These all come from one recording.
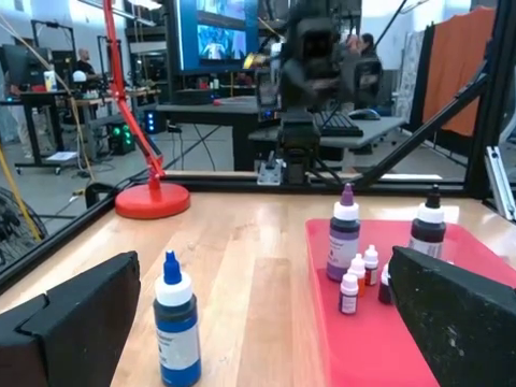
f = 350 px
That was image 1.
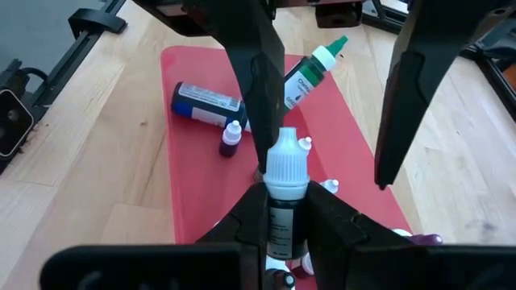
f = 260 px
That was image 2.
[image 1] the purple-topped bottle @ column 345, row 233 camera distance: 16.3 in.
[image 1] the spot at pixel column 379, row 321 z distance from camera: 14.9 in.
